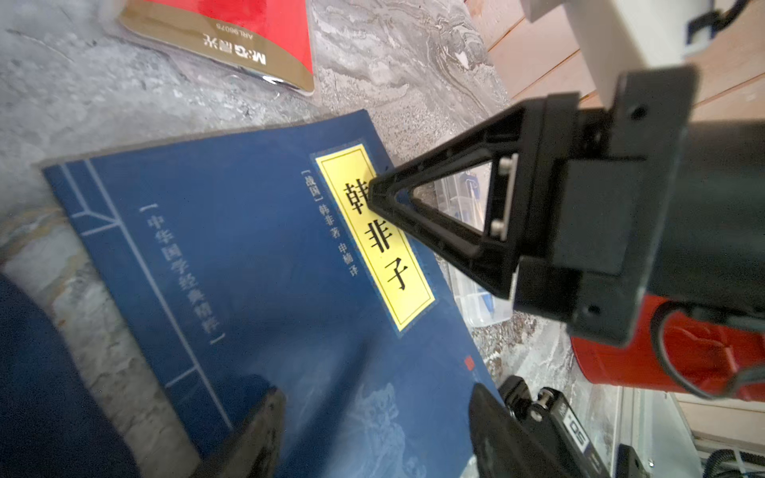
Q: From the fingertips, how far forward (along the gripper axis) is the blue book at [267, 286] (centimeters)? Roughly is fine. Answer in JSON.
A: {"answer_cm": 3}
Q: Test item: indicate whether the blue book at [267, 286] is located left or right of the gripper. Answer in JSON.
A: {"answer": "left"}
